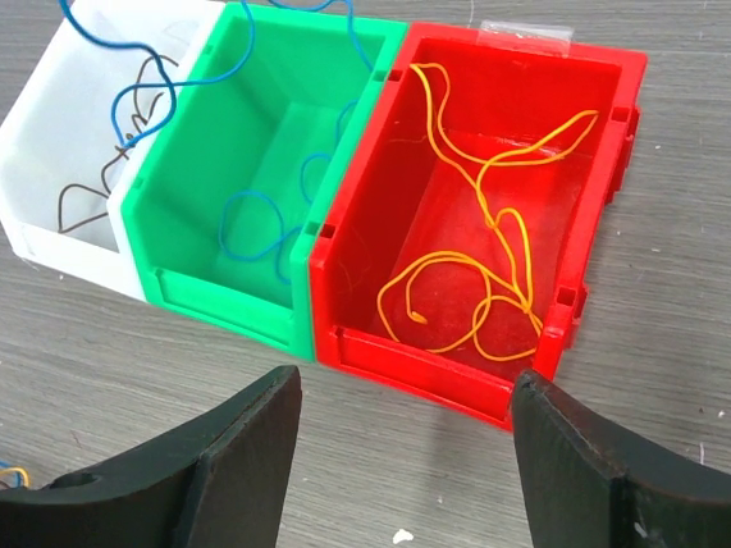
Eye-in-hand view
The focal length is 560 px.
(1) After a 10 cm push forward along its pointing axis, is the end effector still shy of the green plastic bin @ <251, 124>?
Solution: Yes.
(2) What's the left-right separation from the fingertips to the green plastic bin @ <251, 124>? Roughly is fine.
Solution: Left by 10 cm.
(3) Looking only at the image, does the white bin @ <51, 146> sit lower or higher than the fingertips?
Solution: Higher.
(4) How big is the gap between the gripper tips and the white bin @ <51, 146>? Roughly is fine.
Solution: Approx. 34 cm.
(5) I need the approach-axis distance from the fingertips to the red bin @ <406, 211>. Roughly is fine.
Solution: Approx. 17 cm.
